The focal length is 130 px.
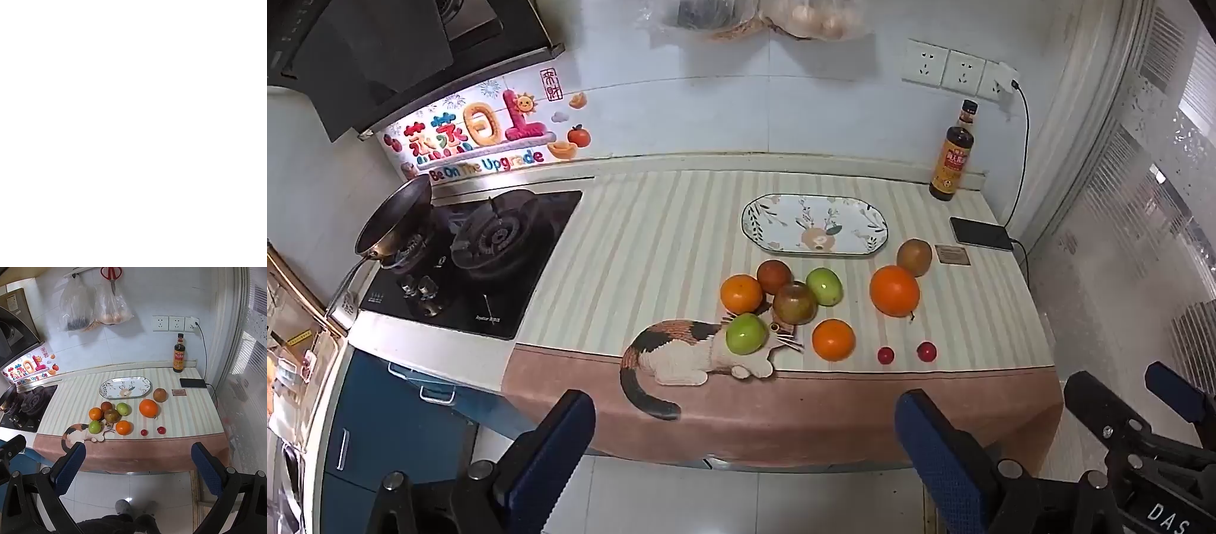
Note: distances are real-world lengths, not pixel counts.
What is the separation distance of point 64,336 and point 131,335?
1.364ft

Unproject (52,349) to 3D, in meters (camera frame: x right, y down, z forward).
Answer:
(-0.552, -0.352, 0.688)

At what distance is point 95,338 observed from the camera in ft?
2.177

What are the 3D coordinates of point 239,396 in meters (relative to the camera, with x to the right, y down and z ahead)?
(0.526, -0.027, 0.469)

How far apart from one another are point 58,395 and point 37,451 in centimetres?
39.2

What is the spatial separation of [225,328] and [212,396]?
447mm

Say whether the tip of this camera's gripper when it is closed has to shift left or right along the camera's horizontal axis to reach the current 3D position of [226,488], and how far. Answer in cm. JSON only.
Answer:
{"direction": "right", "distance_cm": 4.9}

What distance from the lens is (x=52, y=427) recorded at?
0.592 m

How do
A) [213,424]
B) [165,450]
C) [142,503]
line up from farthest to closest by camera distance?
[142,503]
[213,424]
[165,450]

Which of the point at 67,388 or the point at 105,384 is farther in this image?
the point at 67,388

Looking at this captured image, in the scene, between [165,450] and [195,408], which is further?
[195,408]

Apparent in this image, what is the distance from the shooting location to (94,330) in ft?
2.049

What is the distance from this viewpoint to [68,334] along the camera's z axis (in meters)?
0.622

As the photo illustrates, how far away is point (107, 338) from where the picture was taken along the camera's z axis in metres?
0.669

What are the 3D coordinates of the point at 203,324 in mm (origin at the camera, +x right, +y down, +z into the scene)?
(393, -441, 549)

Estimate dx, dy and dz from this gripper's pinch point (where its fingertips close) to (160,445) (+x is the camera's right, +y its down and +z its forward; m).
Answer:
(0.101, 0.135, 0.344)

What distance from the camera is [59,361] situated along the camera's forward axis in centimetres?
77.5

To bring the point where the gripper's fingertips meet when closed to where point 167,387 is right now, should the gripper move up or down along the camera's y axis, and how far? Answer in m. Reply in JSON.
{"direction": "up", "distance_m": 0.112}

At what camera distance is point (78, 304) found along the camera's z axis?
0.418 meters

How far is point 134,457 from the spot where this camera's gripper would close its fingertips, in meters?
0.372

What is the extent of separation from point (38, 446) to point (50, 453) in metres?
0.100

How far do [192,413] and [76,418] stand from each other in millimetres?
586

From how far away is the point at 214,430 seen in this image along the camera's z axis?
1.556 feet

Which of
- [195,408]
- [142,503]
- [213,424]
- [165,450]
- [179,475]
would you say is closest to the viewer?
[165,450]

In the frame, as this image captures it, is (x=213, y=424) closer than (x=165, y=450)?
No

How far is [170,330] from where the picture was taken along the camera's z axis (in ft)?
2.001

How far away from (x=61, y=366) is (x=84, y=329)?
0.378 m
